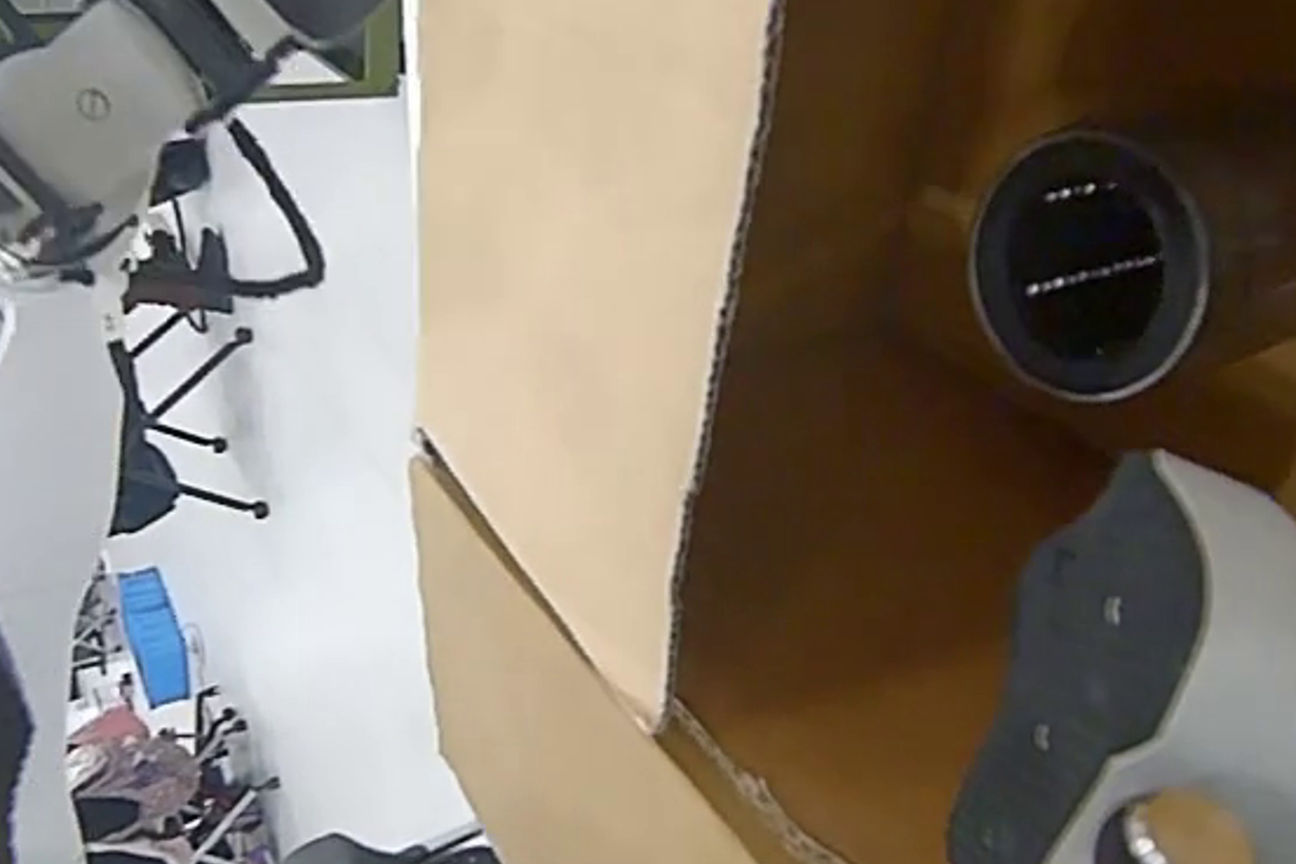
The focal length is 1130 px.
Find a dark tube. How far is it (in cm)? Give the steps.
Position in the image: (1261, 224)
Edge pixels: (1144, 112), (1234, 362)
Apparent size = sqrt((1234 - 1144)^2 + (362 - 112)^2) = 266 px
Actual size ≈ 4.8 cm
Depth = focal length * actual size / apparent size = 1130 * 4.8 / 266 = 20.4 cm
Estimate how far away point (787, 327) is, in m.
0.339
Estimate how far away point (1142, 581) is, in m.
0.087
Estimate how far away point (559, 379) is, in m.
0.204
